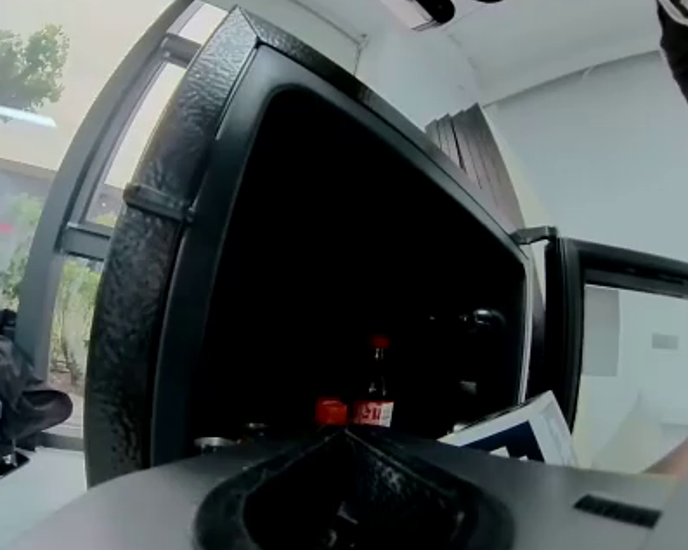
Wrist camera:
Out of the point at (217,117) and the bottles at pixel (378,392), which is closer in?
The point at (217,117)
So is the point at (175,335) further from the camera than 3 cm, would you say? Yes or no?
Yes
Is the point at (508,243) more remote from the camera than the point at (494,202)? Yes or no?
No
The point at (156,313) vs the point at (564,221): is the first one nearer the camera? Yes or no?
Yes
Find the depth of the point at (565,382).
21.3 cm
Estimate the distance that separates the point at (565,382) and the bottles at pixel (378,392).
21.6 cm
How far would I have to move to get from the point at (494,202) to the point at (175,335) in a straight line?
80.2 cm
